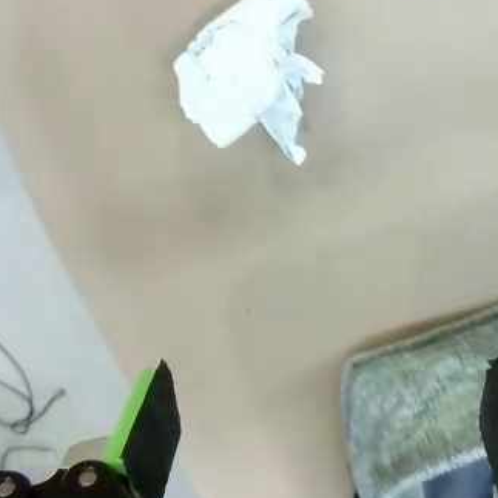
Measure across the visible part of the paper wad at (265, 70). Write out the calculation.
Physical span ≈ 5.5 cm
Edge pixels: (180, 52), (320, 82)
Span in the image = √((320 − 180)² + (82 − 52)²) = 143 px
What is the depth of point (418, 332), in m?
0.298
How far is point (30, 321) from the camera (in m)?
1.258
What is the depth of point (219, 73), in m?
0.192
